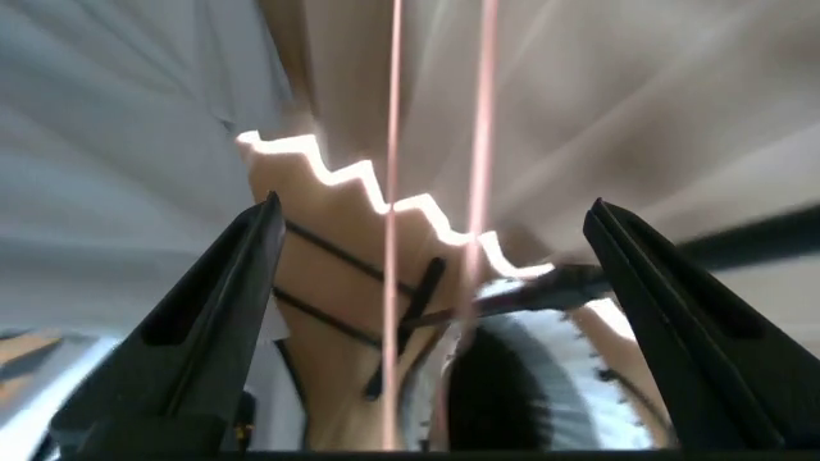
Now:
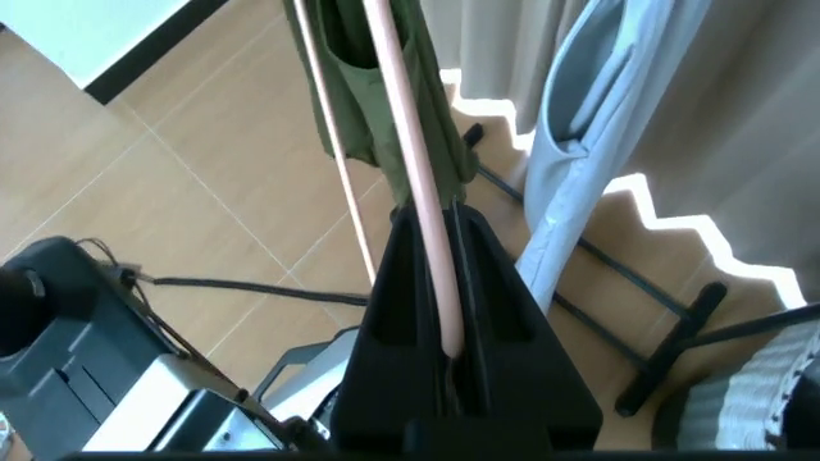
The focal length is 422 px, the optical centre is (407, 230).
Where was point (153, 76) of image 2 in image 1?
out of view
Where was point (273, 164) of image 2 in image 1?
out of view
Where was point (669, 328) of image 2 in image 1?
[404, 304]
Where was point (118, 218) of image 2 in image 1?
out of view
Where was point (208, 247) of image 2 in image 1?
out of view
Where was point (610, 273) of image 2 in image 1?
[349, 262]
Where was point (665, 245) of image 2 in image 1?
[396, 226]
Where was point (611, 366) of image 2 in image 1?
[358, 352]
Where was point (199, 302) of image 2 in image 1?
out of view
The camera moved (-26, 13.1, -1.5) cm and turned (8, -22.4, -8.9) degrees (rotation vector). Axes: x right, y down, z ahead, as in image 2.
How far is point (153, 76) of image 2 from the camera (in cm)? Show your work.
In image 1: out of view, so can't triangulate
Depth ≈ 158.4 cm
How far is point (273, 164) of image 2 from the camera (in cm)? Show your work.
In image 1: out of view, so can't triangulate
Depth ≈ 137.3 cm
